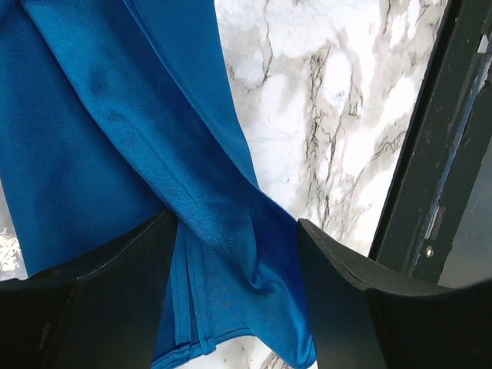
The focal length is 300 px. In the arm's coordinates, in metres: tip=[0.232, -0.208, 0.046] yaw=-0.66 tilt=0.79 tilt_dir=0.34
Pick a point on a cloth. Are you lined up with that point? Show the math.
Cloth: pixel (120, 130)
Going straight down, the gripper lands at: (231, 223)
Gap right in the image ≈ -0.047 m
Gap up in the image ≈ 0.048 m
Image right, in the arm's axes = (cos(yaw), sin(yaw)) = (cos(-0.66), sin(-0.66)) = (0.790, -0.613)
Image up, in the arm's axes = (-sin(yaw), cos(yaw)) = (0.613, 0.790)
Move = gap right · image right + gap up · image up = -0.047 · (0.790, -0.613) + 0.048 · (0.613, 0.790) = (-0.008, 0.067) m
Target = tip + move = (0.232, -0.208) + (-0.008, 0.067) = (0.224, -0.141) m
Distance to move = √((-0.008)² + 0.067²) = 0.067 m
Lined up (within 0.02 m)? 0.067 ≥ 0.02, so no
